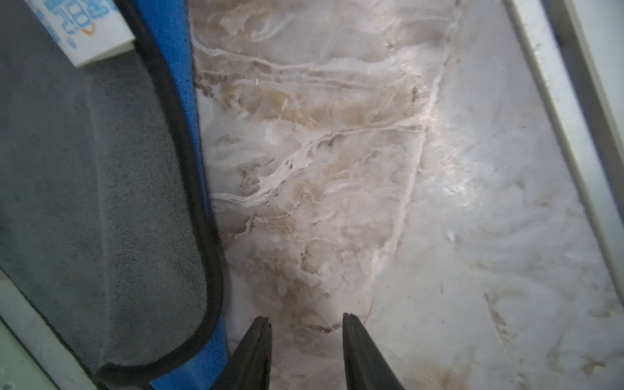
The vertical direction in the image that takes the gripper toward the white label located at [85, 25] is up.
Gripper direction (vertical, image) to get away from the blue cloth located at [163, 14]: down.
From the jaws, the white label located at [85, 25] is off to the left as seen in the photo.
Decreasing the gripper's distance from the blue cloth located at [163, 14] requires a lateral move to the left.
